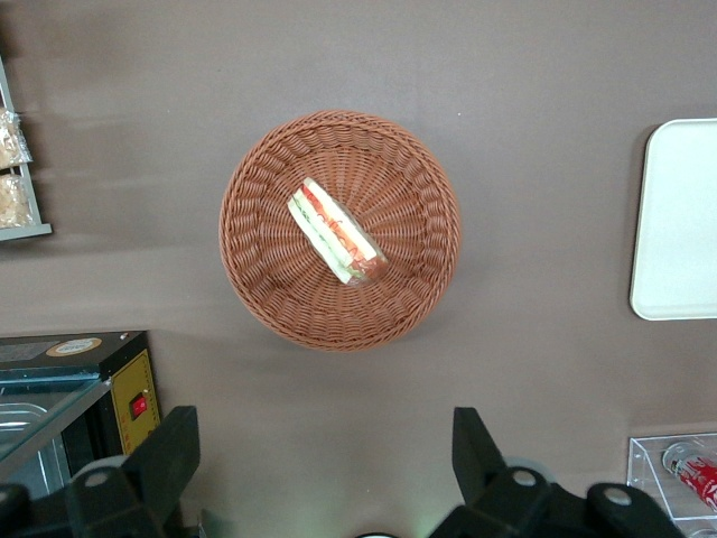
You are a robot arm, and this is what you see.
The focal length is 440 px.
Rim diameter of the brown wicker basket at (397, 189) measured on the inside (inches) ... 10.7
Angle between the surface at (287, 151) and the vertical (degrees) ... 32
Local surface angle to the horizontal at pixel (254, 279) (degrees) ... 60
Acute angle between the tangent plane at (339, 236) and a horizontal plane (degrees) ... 42
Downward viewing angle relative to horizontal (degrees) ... 78
